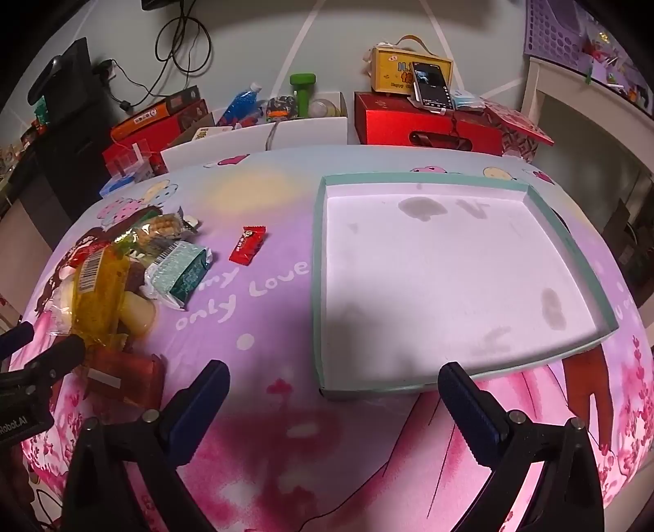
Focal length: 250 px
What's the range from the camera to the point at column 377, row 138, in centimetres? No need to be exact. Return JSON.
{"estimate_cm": 43}

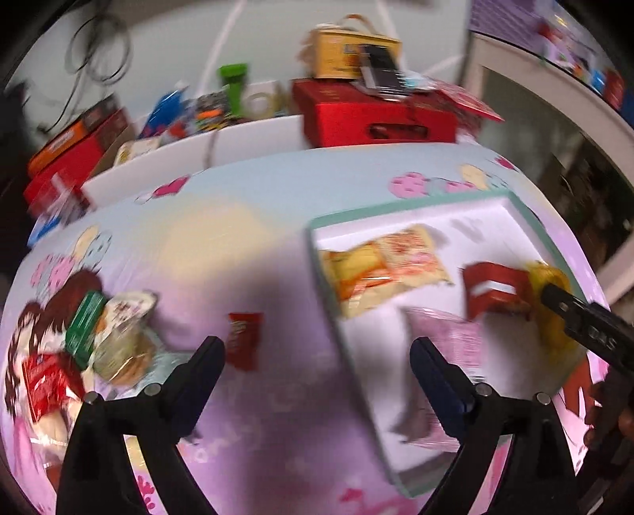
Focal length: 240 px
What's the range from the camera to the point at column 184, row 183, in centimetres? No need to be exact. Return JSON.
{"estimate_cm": 28}

